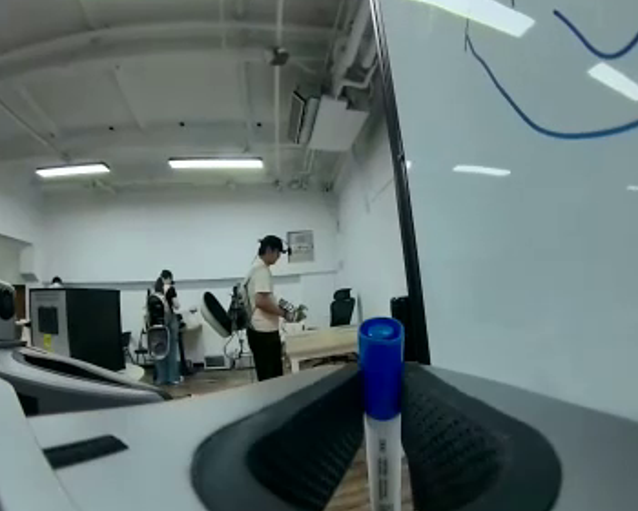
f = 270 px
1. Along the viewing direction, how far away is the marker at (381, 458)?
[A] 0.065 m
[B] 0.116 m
B
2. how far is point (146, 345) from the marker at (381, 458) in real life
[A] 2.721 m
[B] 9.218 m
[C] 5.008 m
C
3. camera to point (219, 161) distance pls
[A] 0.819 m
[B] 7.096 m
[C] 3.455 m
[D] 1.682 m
C
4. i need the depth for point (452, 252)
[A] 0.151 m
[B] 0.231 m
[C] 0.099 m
A
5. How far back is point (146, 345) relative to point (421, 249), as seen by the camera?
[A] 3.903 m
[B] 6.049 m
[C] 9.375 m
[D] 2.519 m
A
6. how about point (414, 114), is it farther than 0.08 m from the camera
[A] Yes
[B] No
A
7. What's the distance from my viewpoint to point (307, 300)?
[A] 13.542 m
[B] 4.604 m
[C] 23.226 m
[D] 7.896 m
B
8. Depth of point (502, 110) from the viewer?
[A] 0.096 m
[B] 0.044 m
A
